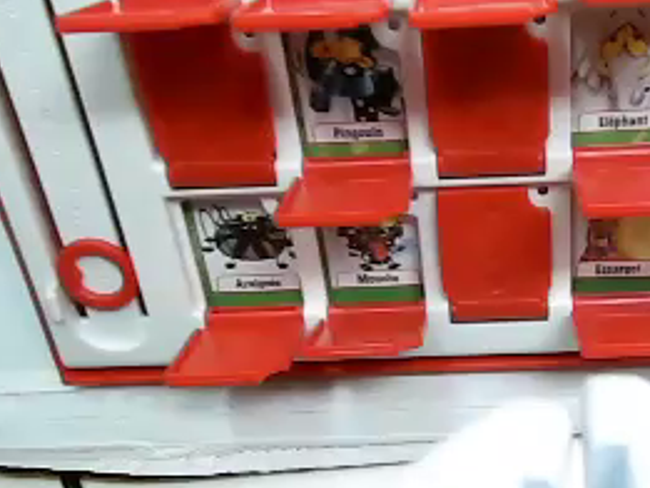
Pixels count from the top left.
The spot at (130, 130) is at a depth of 8 inches.
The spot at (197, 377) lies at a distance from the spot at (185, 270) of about 1 inch.
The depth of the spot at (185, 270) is 9 inches.
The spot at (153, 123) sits 8 inches from the camera.
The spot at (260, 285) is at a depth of 9 inches.
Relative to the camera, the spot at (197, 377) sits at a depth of 9 inches.
